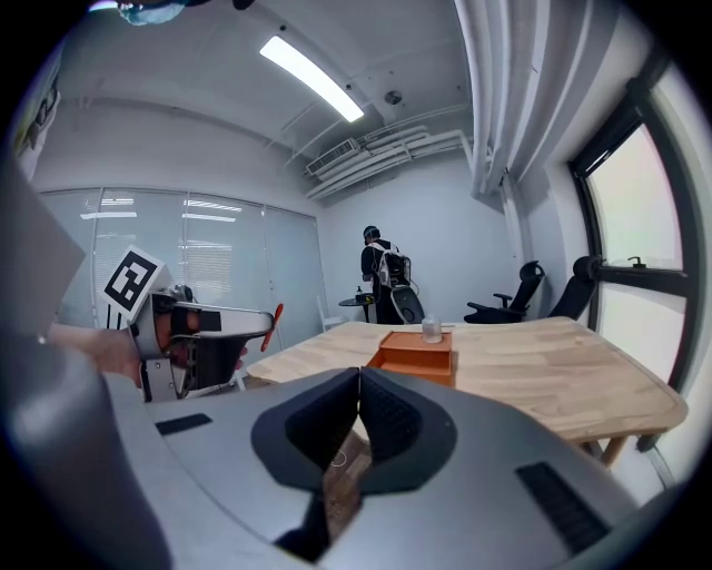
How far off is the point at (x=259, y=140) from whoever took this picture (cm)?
206.9 centimeters

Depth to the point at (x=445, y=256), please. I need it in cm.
217.0 centimeters

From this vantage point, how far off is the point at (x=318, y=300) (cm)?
240.8 centimeters

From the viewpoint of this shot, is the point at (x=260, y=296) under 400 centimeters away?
yes

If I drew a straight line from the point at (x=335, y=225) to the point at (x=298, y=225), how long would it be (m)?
0.679 meters

